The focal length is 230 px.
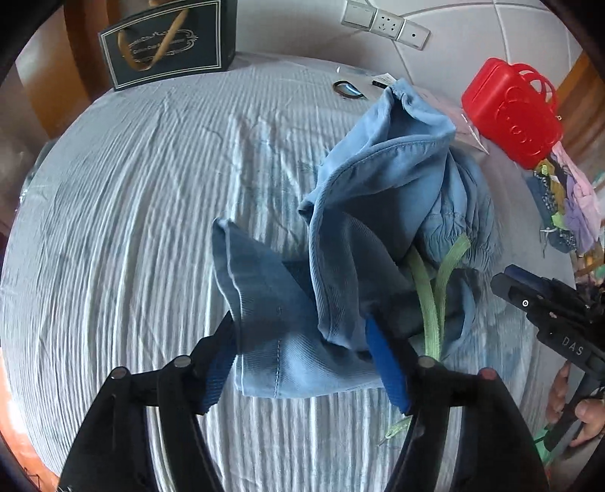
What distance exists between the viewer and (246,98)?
0.30 m

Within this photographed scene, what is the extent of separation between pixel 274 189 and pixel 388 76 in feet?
1.48

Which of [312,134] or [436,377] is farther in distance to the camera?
[312,134]

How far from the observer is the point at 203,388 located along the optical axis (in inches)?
2.67

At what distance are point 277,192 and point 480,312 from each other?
284 mm

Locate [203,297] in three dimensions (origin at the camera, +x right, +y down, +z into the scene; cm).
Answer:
(-8.3, 3.8, 19.1)

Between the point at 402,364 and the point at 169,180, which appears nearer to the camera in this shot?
the point at 402,364

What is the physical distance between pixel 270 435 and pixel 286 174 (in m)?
0.26

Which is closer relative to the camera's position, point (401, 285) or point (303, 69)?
point (401, 285)

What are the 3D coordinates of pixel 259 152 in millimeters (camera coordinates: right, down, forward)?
(-47, -122, 258)

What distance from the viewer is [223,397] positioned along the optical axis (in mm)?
161

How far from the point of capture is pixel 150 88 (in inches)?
12.12

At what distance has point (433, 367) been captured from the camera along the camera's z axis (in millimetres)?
68

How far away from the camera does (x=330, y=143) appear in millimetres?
278

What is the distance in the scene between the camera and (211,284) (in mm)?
196

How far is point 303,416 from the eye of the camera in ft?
0.53

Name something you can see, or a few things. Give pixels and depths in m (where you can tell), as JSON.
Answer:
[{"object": "green drawstring", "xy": [431, 302], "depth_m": 0.160}, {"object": "dark gift bag", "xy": [166, 41]}, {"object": "red plastic case", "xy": [511, 113]}, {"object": "pale ribbed bedsheet", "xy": [132, 211], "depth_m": 0.211}]

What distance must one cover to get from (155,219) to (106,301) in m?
0.10
